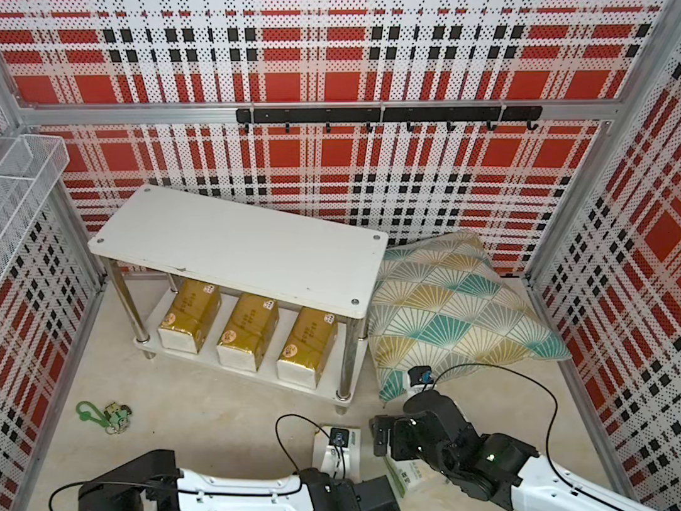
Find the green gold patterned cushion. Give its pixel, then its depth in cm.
(441, 303), 95.3 cm
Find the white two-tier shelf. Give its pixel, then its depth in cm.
(280, 299), 73.9 cm
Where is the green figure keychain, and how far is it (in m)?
(115, 418), 0.954 m
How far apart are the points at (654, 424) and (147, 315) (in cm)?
106.2
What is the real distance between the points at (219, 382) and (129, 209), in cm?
40.6
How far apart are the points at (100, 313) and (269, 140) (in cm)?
59.9
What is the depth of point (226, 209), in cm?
87.8
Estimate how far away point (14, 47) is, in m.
0.834
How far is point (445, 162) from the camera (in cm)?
104.0
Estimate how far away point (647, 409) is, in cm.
88.3
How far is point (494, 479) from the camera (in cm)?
55.3
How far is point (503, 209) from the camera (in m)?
1.139
